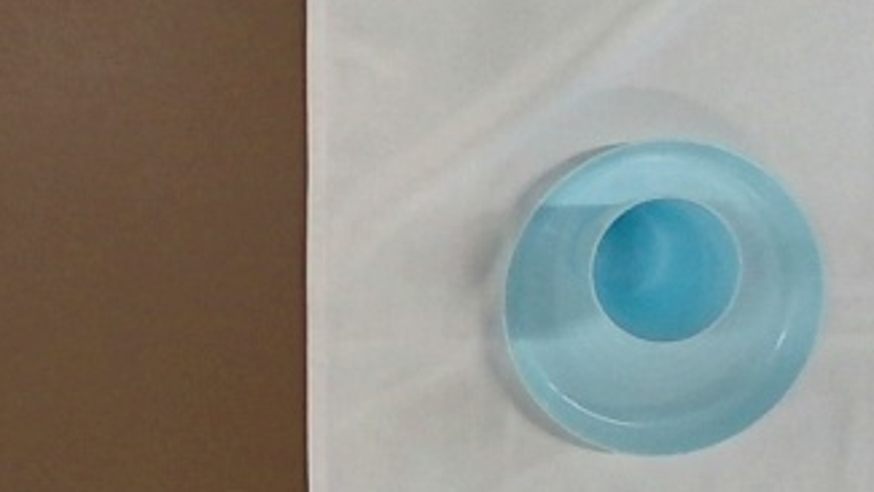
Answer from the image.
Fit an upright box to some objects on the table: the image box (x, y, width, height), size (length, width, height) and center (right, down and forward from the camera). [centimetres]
- blue saucer: [503, 140, 320, 314], [18.0, 18.0, 6.5], [13.4, 3.5, 60.6] cm

